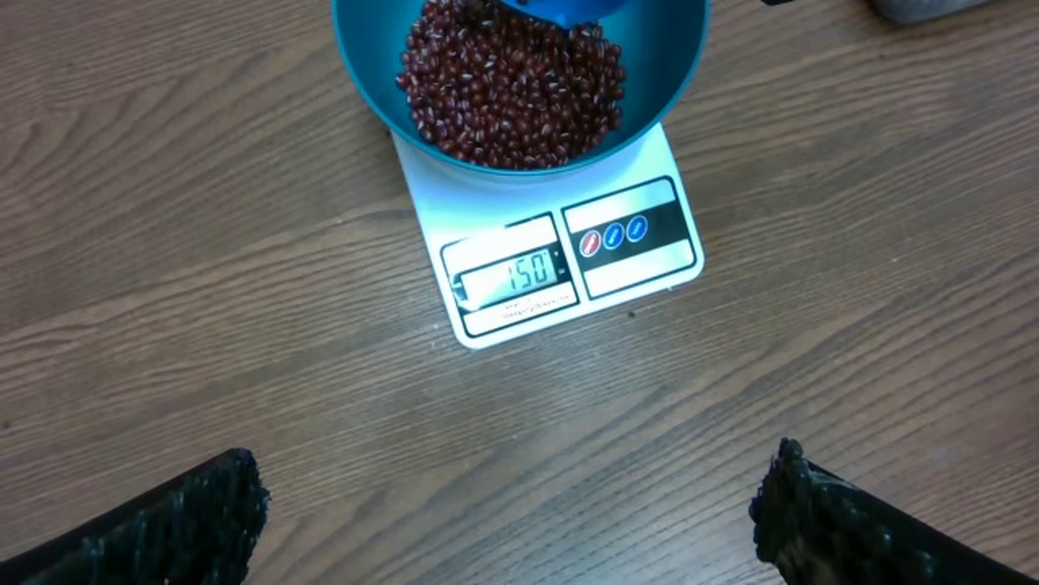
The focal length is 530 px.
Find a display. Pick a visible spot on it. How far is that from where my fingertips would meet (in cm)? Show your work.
Where the fingertips would meet: at (515, 482), depth ≈ 9.5 cm
Display: at (521, 275), depth ≈ 30.3 cm
Ahead = object depth - fingertip depth = 30.3 - 9.5 = 20.8 cm
Right of the fingertips ≈ 0.2 cm
Down from the fingertips ≈ -4.5 cm
Total distance = √(ahead² + right² + down²) = √(20.8² + 0.2² + (-4.5)²) = 21.3 cm
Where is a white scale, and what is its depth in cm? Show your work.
Pixel: (554, 246)
Edge pixels: (427, 245), (675, 168)
Size in pixels = √((675 - 427)² + (245 - 168)²) = 260 px
Real size ≈ 15.0 cm
Distance from the camera = focal length · real size / size in pixels = 530 · 15.0 / 260 = 30.6 cm
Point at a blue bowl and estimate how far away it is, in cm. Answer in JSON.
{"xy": [658, 26], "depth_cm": 27.3}
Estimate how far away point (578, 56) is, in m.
0.280
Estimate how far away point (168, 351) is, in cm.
31.2
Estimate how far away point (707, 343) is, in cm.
31.9
